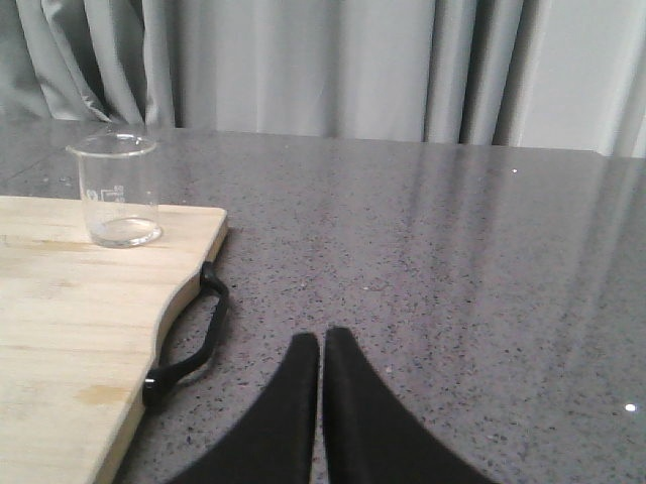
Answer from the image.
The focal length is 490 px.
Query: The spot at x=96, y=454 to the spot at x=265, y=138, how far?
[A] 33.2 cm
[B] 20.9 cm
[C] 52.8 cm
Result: C
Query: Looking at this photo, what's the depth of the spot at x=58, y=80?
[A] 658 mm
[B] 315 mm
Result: A
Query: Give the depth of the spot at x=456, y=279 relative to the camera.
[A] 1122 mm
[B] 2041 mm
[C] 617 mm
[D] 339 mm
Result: D
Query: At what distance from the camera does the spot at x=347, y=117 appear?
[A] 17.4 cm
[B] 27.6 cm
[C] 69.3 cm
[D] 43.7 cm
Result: C
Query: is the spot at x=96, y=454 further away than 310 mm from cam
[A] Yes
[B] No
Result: B
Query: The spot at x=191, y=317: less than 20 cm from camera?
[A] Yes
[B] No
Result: B
